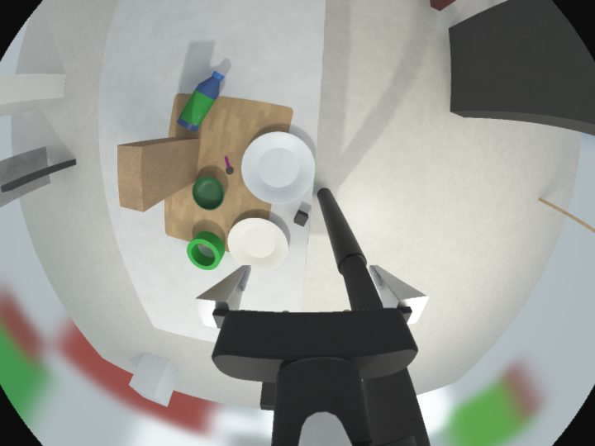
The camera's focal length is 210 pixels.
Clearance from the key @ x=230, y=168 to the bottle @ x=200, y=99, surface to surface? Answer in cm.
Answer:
about 9.9cm
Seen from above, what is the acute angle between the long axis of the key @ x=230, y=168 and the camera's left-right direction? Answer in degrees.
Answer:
about 69 deg
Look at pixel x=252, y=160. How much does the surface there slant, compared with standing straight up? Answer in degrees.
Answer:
about 64 deg
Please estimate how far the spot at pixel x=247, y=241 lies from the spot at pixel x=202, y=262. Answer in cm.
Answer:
about 15.6cm
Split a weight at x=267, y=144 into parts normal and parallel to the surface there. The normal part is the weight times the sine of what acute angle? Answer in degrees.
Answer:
about 64 deg
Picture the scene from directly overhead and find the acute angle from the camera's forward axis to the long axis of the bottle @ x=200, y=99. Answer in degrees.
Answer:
about 37 deg
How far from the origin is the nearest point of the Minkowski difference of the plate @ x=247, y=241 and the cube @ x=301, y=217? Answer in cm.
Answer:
about 4.1cm
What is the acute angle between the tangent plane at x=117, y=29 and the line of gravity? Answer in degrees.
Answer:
about 90 deg
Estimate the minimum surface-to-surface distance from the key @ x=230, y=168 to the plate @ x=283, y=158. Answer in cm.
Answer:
about 3.3cm
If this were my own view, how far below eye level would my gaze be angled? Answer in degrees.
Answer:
about 66 deg
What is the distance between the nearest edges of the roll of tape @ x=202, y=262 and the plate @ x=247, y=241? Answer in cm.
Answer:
about 2.1cm
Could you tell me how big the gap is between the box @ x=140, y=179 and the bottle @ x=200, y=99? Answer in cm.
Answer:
about 1.8cm
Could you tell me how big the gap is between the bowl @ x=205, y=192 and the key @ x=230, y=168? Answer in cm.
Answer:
about 2.8cm
